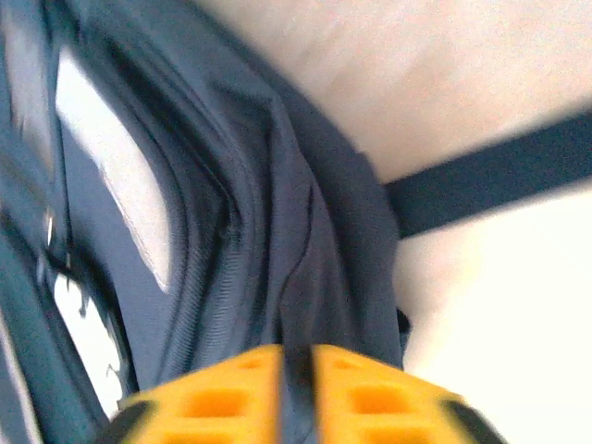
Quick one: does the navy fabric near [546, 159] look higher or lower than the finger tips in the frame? The navy fabric near [546, 159] is higher in the frame.
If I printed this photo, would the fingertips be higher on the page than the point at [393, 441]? Yes.
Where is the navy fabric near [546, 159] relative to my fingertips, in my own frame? The fingertips need to go 0.083 m to the right, 0.040 m up and 0.048 m forward.
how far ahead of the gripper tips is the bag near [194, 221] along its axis Estimated 0.039 m.
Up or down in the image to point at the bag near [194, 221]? Up from the camera's view.
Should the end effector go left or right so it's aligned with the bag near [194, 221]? Left, judging by the image.
